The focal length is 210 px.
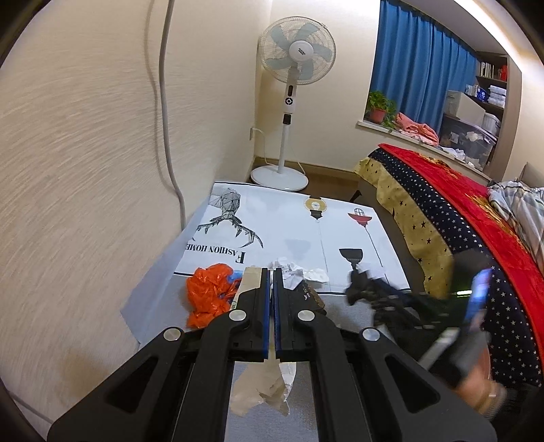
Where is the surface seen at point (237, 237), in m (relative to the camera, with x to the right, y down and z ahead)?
(-0.076, 0.033, 0.446)

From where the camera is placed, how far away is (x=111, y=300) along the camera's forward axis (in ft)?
0.582

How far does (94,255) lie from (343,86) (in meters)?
1.612

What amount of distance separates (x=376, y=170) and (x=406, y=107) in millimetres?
1505

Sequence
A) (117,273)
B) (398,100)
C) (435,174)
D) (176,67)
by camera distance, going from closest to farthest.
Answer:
1. (117,273)
2. (176,67)
3. (435,174)
4. (398,100)

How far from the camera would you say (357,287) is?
0.257 m

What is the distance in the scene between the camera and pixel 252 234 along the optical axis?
46.4cm

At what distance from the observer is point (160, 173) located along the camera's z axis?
281 mm

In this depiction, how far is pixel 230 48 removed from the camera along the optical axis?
1.437 feet

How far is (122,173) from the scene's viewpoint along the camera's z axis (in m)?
0.189

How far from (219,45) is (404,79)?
2235mm

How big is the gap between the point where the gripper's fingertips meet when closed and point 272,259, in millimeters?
283

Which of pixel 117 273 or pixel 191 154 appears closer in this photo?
pixel 117 273

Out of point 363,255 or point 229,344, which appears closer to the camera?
point 229,344

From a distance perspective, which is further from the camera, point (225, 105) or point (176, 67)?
point (225, 105)

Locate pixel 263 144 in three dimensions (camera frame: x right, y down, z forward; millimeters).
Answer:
(-68, -583, 1504)

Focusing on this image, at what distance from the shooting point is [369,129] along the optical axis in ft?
4.574

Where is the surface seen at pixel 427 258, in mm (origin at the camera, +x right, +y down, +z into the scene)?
(511, 121, 544)

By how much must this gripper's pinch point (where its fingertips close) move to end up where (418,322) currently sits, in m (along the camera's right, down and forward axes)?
(0.143, 0.064, 0.020)

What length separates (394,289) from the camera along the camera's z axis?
0.221 metres

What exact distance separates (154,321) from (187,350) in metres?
0.271

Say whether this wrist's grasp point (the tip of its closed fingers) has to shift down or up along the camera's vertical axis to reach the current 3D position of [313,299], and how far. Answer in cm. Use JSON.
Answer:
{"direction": "down", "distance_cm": 8.3}

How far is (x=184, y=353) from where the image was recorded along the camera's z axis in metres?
0.060

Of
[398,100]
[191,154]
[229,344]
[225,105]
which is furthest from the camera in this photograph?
[398,100]

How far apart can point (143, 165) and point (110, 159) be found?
0.226 feet

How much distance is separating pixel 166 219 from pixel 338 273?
33.7 centimetres

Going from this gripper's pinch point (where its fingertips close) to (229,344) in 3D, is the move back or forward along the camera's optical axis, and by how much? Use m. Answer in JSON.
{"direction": "back", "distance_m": 0.067}
